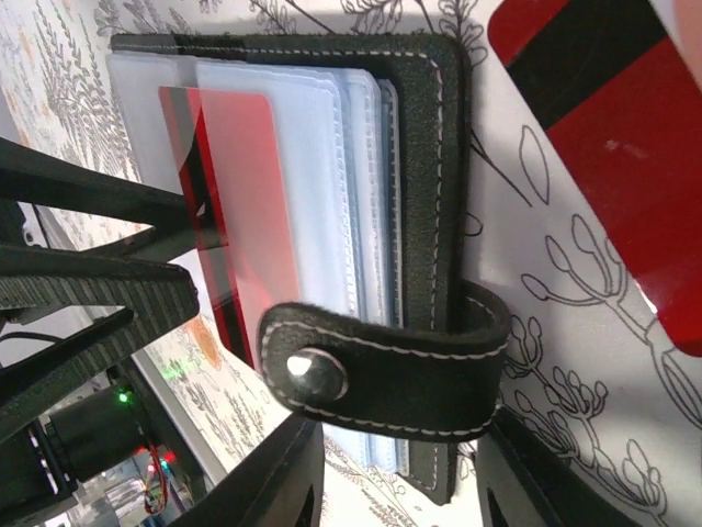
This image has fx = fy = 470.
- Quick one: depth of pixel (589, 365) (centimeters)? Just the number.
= 7.1
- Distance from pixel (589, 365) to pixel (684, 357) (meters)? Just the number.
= 0.015
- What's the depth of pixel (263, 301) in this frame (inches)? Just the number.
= 5.2
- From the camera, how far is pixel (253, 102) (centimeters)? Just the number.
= 10.1
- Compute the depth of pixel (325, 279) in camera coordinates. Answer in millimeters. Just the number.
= 103
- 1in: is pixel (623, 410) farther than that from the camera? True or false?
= True.
